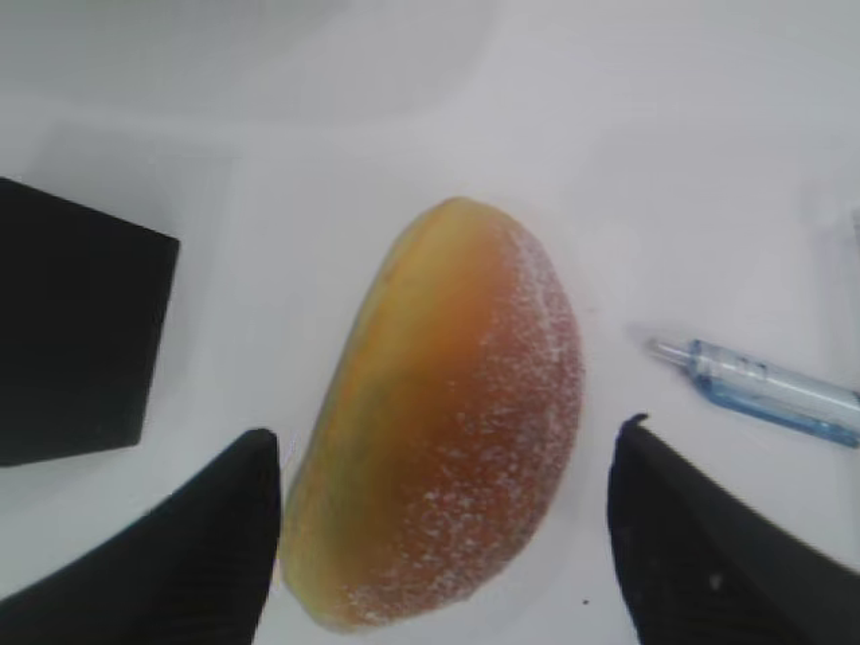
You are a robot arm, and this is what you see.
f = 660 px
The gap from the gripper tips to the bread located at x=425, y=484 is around 1in.
